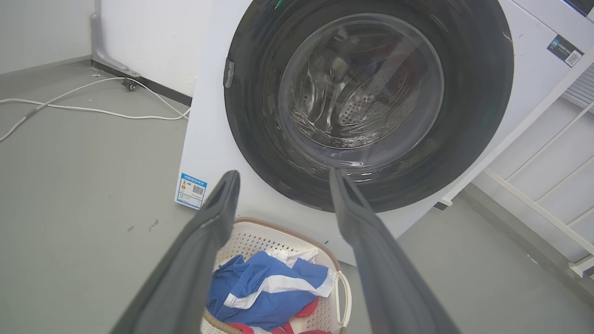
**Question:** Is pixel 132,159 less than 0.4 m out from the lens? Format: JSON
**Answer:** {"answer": false}

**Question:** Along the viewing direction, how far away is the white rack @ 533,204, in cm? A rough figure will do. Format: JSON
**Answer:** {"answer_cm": 144}

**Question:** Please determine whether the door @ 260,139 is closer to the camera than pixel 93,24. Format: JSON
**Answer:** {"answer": true}

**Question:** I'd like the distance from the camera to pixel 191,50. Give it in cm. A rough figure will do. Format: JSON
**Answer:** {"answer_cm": 98}

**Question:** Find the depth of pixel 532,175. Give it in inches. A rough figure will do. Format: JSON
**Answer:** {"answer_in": 56}

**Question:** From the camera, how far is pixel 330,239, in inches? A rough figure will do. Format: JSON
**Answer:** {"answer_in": 26}

